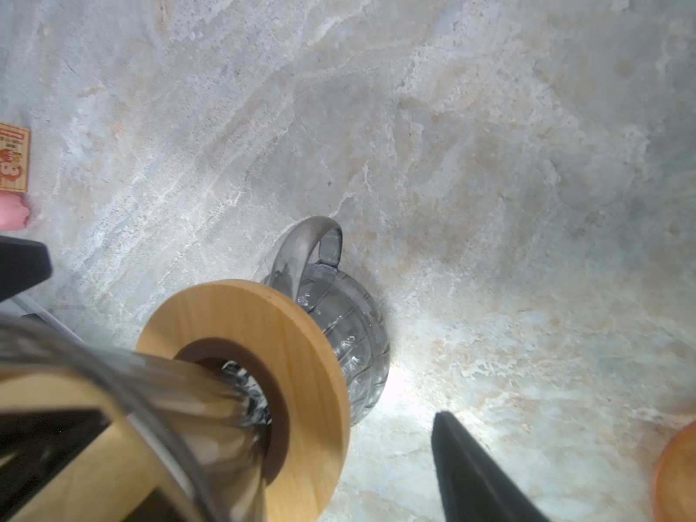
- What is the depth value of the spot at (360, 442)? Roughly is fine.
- Measured from the camera, the spot at (360, 442) is 9 inches away.
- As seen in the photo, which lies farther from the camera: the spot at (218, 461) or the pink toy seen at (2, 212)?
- Between the spot at (218, 461) and the pink toy seen at (2, 212), the object deeper in the scene is the pink toy seen at (2, 212).
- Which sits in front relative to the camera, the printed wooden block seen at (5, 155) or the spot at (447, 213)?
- Between the spot at (447, 213) and the printed wooden block seen at (5, 155), the nearer to the camera turns out to be the spot at (447, 213).
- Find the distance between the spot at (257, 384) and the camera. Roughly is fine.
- The distance from the camera to the spot at (257, 384) comes out to 4 inches.
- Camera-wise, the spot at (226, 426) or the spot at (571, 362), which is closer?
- Checking the spot at (226, 426) against the spot at (571, 362), the one with less depth is the spot at (226, 426).
